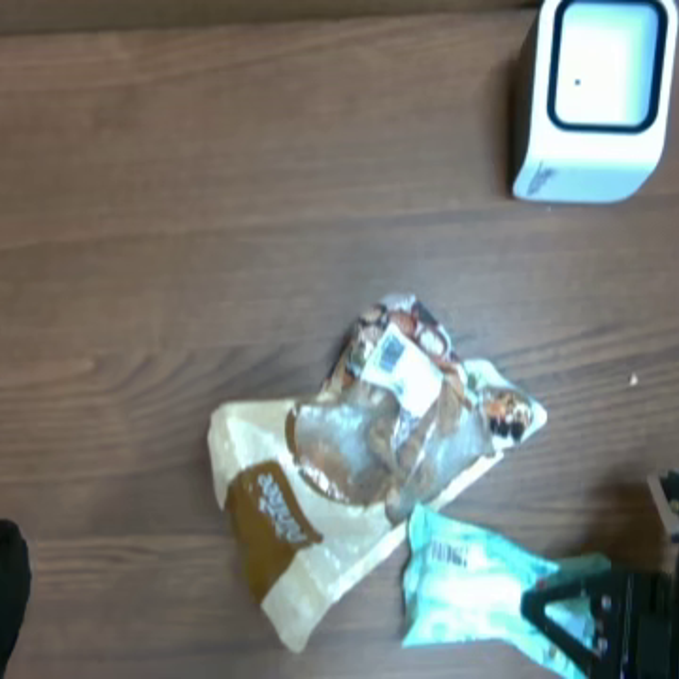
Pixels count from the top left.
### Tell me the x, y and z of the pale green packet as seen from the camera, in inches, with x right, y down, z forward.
3.2, 5.7, 15.0

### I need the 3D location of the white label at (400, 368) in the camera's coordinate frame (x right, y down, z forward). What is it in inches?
1.4, 0.6, 15.0

